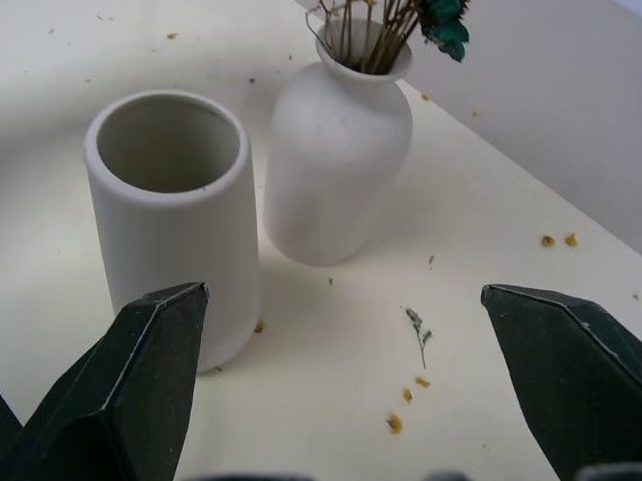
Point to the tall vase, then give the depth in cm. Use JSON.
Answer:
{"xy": [173, 208], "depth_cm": 15.0}

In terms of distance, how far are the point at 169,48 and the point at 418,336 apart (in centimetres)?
33.0

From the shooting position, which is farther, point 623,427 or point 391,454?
point 391,454

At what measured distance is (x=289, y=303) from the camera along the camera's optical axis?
0.288 metres

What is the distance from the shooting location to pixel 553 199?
0.408 meters

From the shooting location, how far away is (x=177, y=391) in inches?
3.15

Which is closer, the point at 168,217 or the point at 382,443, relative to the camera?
the point at 168,217

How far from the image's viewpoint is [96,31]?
400 millimetres

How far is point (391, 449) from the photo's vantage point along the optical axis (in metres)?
0.251

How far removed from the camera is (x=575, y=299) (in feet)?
0.260

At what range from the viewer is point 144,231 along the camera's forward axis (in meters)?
0.157

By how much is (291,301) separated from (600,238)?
284mm

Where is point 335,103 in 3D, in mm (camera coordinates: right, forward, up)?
(7, 223, 67)

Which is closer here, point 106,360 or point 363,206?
point 106,360

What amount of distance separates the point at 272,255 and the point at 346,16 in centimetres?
15.2

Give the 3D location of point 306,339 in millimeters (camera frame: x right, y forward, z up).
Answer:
(-9, 277, -62)

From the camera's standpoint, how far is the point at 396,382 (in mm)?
275

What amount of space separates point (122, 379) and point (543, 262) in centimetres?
36.2
